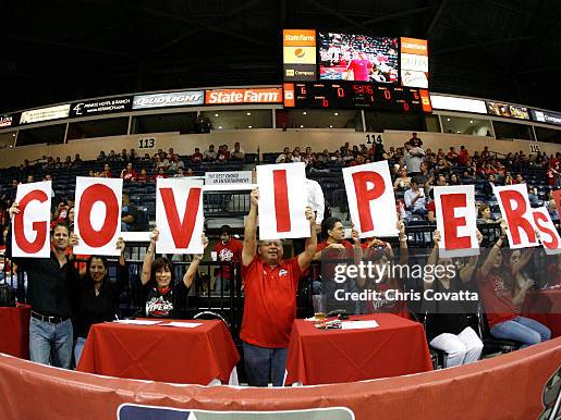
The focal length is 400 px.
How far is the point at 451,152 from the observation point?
59.8 feet

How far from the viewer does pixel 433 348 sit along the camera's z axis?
3698 mm

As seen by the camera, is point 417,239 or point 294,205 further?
point 417,239

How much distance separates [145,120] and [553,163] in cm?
1946

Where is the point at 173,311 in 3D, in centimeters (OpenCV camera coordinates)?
(-93, 88, 345)

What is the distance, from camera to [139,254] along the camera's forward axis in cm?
715

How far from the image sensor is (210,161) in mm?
15551

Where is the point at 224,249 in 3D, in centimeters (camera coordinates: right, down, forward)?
(-96, 69, 690)

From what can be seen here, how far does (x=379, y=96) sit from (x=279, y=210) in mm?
13740

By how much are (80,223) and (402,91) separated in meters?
15.0

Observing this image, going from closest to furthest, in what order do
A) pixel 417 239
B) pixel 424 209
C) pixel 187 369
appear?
pixel 187 369 < pixel 417 239 < pixel 424 209

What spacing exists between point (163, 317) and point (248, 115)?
704 inches

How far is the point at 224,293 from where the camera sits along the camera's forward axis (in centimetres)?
569

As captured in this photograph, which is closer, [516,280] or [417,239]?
[516,280]

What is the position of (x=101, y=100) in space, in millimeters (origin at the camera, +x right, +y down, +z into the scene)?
(-9167, -5616, 20128)

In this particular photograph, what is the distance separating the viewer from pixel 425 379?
1.47 m

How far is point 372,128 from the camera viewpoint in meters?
20.9

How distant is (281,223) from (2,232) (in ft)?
24.8

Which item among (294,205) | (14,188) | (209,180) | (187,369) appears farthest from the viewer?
(14,188)

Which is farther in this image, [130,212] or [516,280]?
[130,212]

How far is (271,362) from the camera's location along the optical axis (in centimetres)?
327

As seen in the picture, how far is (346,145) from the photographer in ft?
57.9

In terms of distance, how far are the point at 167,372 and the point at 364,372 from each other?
4.32 feet
